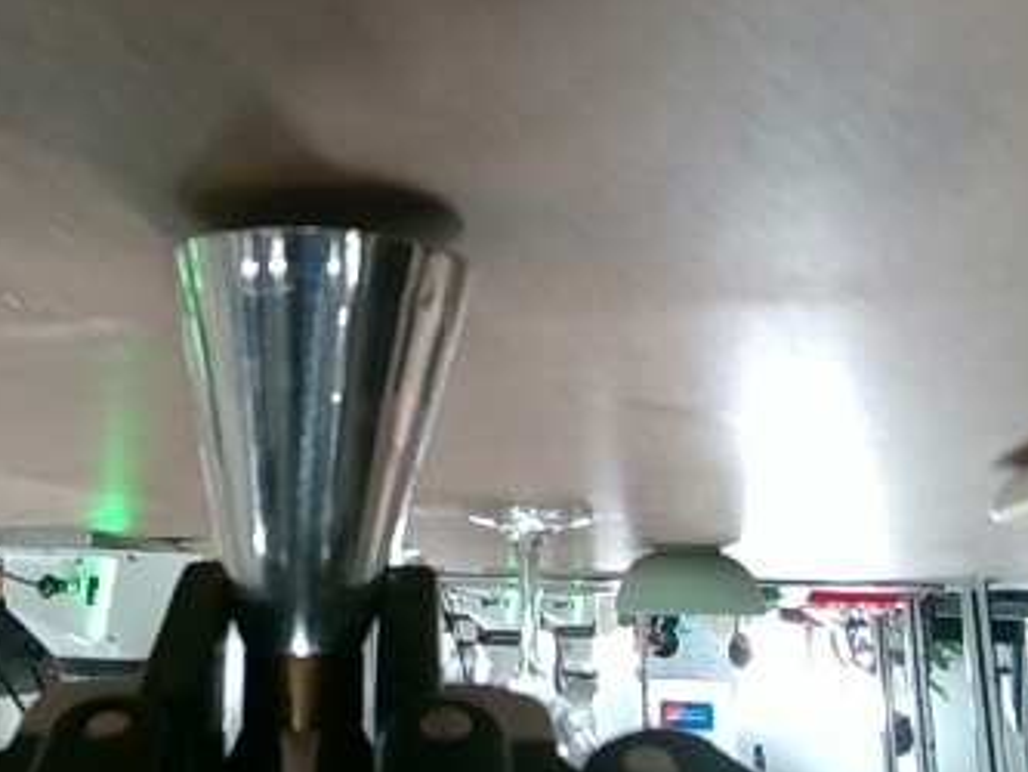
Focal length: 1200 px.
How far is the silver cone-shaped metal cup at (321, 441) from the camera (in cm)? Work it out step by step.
True span ≈ 5.0 cm
Edge pixels: (321, 230), (321, 653)
Span in the image = 653 - 230 = 423 px
Distance = focal length * true span / span in the image = 1200 * 5.0 / 423 = 14.2 cm
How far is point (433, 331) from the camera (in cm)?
14.5
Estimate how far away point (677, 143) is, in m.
0.122
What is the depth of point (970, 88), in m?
0.108
